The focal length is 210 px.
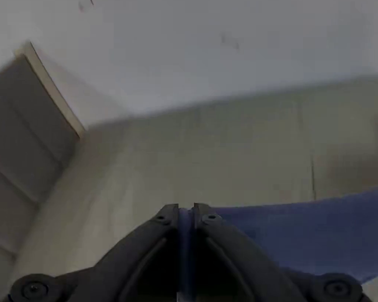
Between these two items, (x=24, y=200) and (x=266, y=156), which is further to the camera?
(x=24, y=200)

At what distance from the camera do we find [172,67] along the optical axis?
21.40 inches

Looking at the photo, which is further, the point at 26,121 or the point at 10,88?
the point at 26,121

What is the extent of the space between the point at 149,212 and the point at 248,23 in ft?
1.578

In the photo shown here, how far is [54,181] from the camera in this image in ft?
1.769

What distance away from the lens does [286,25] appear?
1.385 ft

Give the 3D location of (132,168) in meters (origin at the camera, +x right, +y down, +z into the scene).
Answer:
(-0.133, 0.043, 0.483)

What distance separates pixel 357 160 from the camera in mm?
314

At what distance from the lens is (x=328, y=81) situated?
0.484 m

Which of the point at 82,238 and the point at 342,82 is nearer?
the point at 82,238

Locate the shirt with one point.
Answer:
[367, 224]

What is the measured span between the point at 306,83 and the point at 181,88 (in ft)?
1.191

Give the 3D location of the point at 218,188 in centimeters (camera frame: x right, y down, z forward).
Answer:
(5.4, 6.9, 38.0)

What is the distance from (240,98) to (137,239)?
1.715 feet

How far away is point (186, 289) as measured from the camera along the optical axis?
93mm

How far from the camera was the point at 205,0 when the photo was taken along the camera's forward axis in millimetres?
402

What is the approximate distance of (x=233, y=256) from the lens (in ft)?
0.230

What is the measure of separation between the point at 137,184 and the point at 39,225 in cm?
29.7
